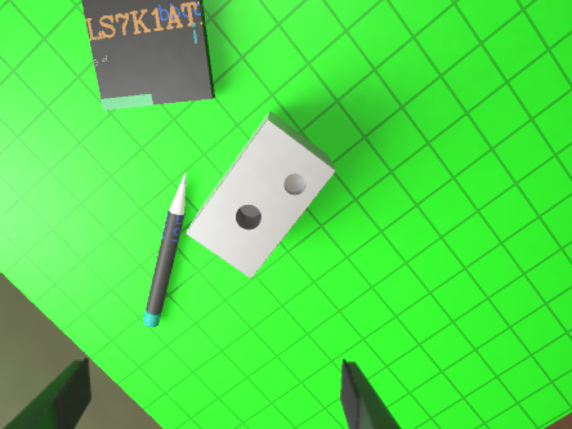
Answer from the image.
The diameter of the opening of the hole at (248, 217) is 14 millimetres.
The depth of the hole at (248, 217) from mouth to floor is 28 millimetres.
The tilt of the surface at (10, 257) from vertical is 90°.
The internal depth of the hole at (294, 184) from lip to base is 8 millimetres.
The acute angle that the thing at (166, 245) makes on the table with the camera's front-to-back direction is 18°.
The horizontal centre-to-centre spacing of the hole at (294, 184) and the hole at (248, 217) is 31 millimetres.
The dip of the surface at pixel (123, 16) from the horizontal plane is 13°.
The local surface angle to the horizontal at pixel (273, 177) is 0°.
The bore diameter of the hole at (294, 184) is 12 millimetres.
